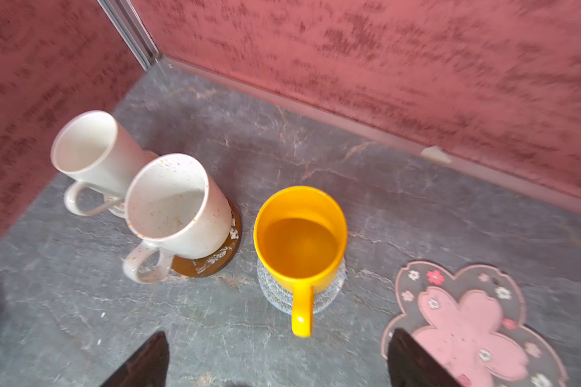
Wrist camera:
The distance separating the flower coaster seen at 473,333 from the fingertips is 27.2 cm.
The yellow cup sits 18.9 cm from the gripper's fingertips.
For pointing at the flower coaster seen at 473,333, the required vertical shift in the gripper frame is down.
